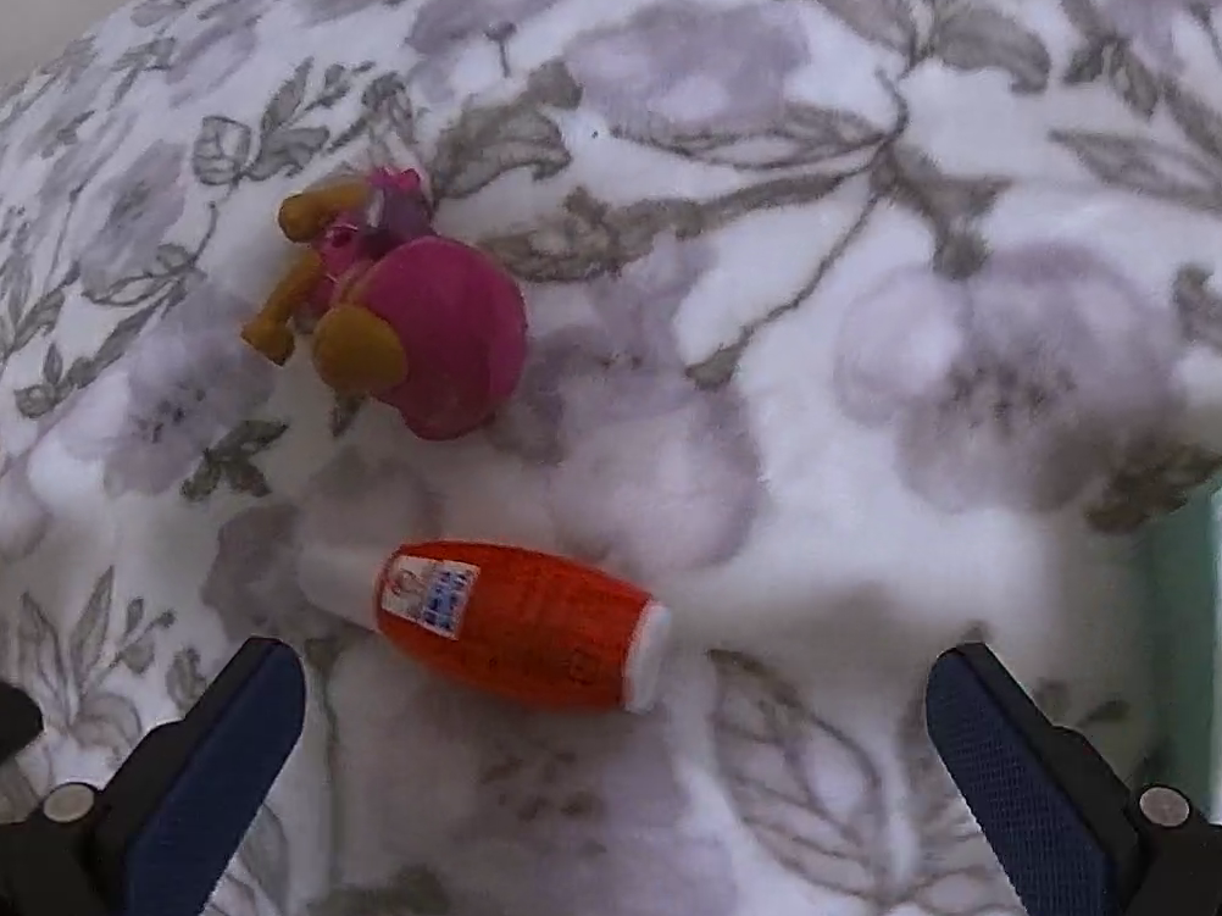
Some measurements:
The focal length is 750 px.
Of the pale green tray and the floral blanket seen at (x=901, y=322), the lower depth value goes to the pale green tray.
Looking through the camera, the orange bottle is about 0.123 m away.
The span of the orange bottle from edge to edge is 0.026 m.
